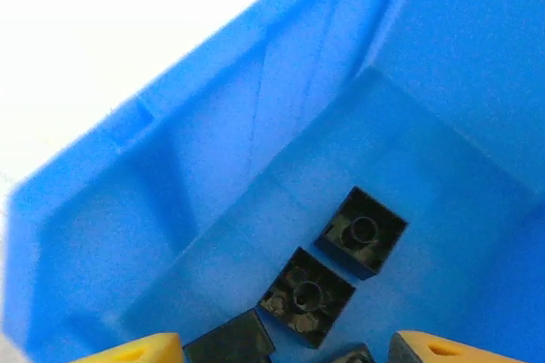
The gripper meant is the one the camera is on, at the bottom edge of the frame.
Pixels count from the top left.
<question>Please say distance from gripper finger tip until the small black square brick near (307, 298).</question>
<answer>4 inches</answer>
<question>From the wrist camera view, is the blue bin near (443, 84) on the gripper's left side? (yes/no)</question>
<answer>No</answer>
<question>Approach-axis distance from fingertips to the blue bin near (443, 84), please.</question>
<answer>6 inches</answer>
<question>In the camera's picture, would you move the gripper up or down to point at the blue bin near (443, 84)?</question>
<answer>Up</answer>
